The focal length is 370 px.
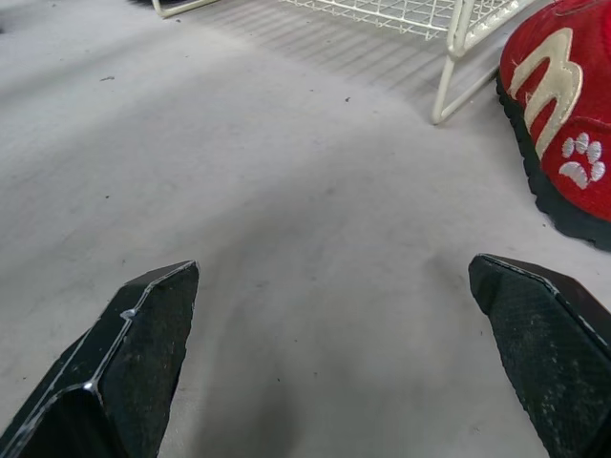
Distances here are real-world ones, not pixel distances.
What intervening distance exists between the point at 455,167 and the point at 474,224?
0.102 feet

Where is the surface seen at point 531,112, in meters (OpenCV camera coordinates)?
(0.088, -0.047, 0.143)

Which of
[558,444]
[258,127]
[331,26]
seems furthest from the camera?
[331,26]

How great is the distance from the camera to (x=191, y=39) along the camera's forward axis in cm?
24.7

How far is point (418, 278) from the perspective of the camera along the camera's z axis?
114mm

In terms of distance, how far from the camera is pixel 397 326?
4.11 inches

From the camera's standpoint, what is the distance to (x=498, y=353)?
0.098 m

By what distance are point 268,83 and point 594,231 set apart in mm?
162

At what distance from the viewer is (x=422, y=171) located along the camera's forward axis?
14.7 cm

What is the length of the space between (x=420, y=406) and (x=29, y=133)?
0.206m

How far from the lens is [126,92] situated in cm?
20.1

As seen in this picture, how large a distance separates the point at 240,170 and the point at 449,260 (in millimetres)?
87

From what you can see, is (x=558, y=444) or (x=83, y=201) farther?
(x=83, y=201)

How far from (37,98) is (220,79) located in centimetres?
10.0

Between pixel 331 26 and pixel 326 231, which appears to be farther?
pixel 331 26

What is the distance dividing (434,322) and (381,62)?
0.540 ft

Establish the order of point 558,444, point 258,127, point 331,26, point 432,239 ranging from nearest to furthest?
point 558,444, point 432,239, point 258,127, point 331,26

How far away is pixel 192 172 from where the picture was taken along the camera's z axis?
6.04 inches

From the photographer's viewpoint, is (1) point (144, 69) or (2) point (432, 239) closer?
(2) point (432, 239)

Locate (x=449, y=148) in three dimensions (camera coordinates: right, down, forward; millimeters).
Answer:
(61, -35, 156)

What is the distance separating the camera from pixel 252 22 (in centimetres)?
26.3

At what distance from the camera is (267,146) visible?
163mm

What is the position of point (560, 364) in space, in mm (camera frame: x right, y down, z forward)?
(47, 24, 67)
